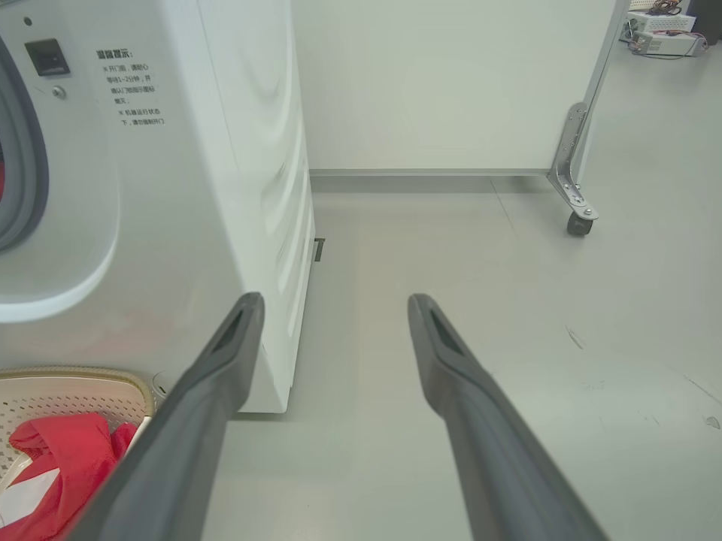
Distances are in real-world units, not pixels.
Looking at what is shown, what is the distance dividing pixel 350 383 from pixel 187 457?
495mm

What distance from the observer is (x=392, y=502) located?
420 millimetres

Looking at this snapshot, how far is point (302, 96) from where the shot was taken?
0.76 meters

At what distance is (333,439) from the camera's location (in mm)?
473

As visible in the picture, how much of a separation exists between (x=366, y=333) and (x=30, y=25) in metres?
0.53

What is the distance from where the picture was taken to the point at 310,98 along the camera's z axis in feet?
2.52

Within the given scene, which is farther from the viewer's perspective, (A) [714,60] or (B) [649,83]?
(A) [714,60]

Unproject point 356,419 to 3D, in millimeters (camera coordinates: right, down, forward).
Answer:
(-7, 198, 494)

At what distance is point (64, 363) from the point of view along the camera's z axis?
383 mm

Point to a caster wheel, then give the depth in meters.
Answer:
(582, 222), 0.789 meters

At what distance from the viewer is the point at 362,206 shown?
0.91m

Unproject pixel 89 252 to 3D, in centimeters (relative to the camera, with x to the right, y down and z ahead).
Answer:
(-23.7, -1.6, 29.6)

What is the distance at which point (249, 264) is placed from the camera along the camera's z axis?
31.6cm

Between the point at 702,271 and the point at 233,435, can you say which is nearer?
the point at 233,435

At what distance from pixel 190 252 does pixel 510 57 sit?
28.01 inches

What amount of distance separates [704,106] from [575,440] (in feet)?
5.21

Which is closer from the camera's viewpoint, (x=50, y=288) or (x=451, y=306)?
(x=50, y=288)

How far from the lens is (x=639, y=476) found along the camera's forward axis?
45.2cm
